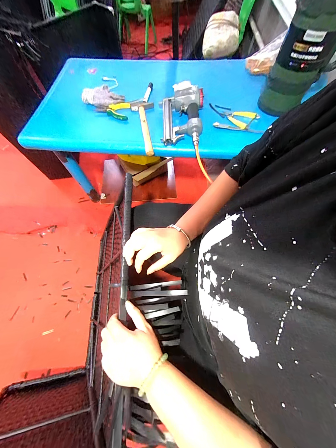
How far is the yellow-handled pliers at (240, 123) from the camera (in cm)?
61.5
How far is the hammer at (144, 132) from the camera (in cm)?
60.3
